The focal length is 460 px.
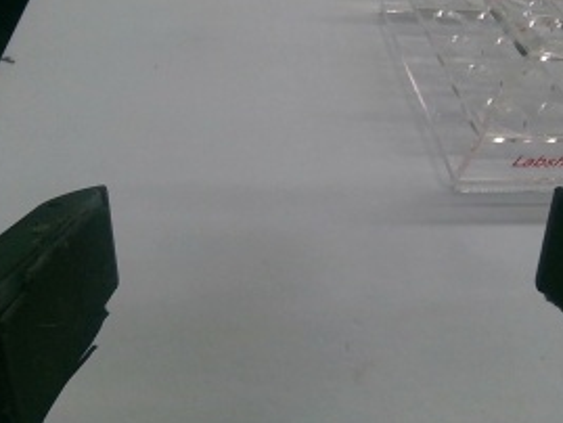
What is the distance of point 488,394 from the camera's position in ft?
0.488

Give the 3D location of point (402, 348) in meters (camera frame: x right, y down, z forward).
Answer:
(0.041, 0.046, 0.156)

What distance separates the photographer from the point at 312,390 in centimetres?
14.5

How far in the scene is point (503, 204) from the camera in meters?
0.200

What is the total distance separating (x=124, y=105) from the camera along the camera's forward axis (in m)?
0.220

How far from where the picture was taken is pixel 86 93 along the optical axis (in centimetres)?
22.3

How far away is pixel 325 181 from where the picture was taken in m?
0.200

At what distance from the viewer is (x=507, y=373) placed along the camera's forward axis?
0.153 meters

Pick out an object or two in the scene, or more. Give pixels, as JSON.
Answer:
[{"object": "clear rack", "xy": [555, 103]}]

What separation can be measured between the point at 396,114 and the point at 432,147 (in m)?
0.027

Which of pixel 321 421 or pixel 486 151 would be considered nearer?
pixel 321 421

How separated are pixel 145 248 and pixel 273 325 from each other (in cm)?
5.7

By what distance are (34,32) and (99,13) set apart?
3.9 cm

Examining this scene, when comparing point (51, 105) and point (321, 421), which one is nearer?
point (321, 421)

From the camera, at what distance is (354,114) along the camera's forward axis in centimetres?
23.0

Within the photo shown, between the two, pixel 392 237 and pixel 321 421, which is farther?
pixel 392 237

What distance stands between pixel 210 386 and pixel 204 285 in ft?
0.116

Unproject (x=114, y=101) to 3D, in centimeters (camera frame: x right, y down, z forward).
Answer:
(-8.2, -5.4, 22.1)
